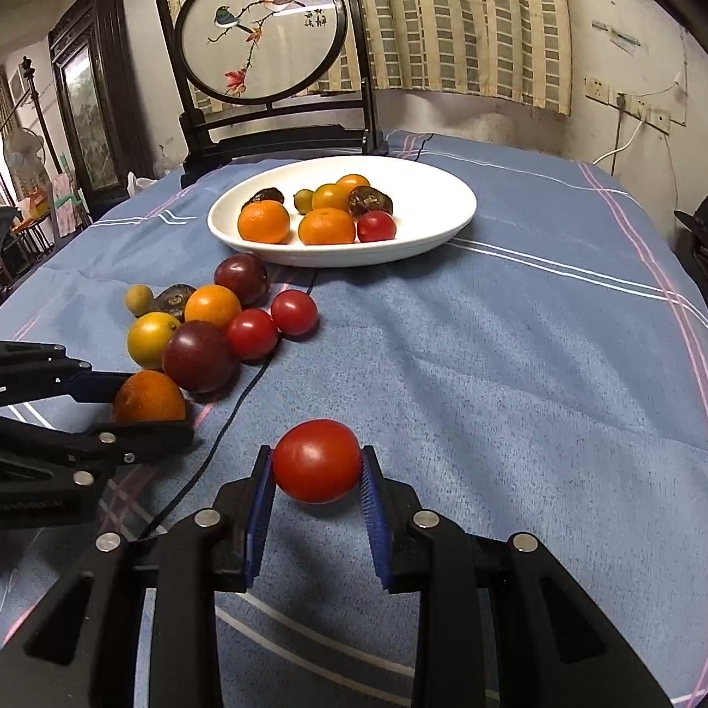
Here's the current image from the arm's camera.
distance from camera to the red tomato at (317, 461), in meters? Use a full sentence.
The red tomato at (317, 461) sits 0.101 m from the camera.
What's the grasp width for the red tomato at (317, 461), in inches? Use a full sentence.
The breadth of the red tomato at (317, 461) is about 1.1 in.
